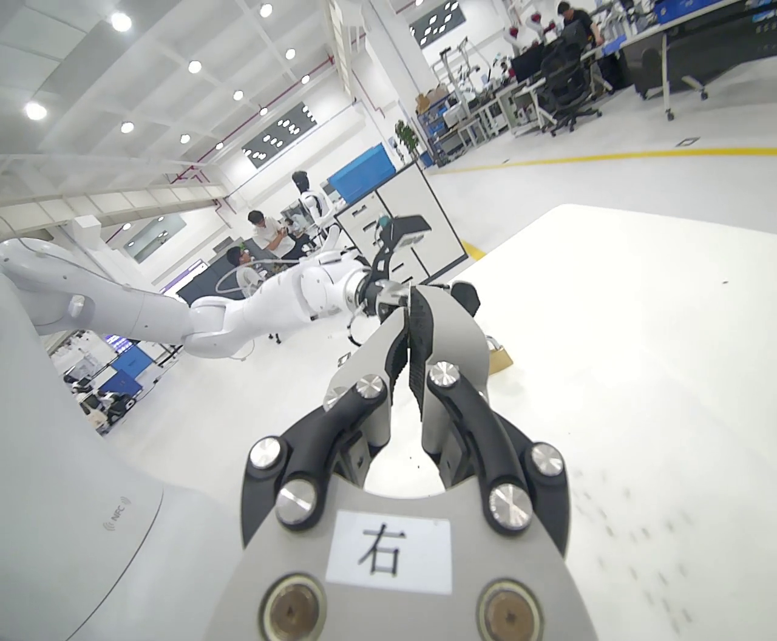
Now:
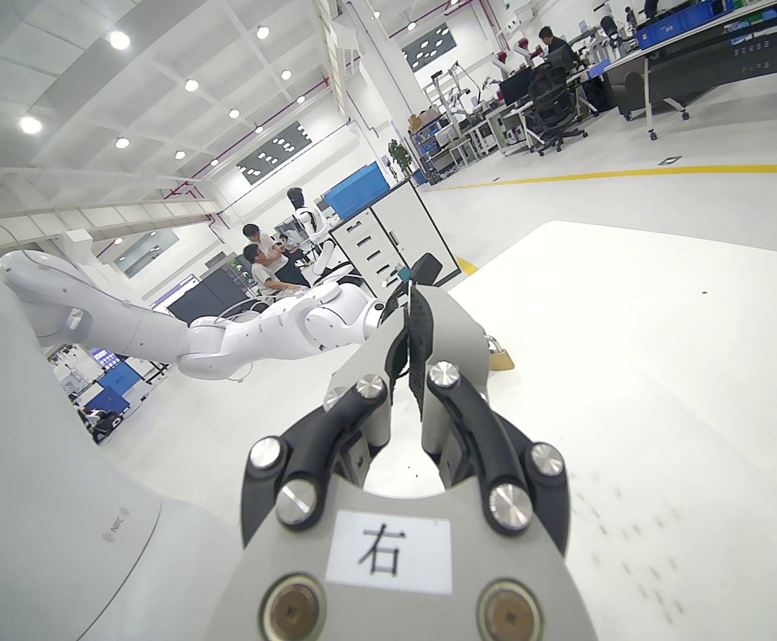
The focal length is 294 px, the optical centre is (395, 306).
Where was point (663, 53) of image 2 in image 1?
[682, 29]
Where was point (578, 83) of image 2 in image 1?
[593, 60]
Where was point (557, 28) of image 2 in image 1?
[572, 2]
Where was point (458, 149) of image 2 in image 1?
[467, 130]
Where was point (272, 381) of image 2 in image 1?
[280, 366]
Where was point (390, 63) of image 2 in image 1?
[397, 40]
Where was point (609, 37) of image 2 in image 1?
[626, 12]
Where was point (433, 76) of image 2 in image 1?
[442, 53]
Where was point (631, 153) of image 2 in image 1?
[647, 133]
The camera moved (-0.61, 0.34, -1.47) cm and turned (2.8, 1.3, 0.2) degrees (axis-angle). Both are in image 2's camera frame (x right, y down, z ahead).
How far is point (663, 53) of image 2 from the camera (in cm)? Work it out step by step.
Same point in image 1: (682, 29)
Lens distortion: too large to triangulate
Estimated depth: about 210.6 cm
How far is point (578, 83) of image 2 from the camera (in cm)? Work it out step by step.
Same point in image 1: (593, 60)
Lens distortion: too large to triangulate
Estimated depth: about 381.9 cm
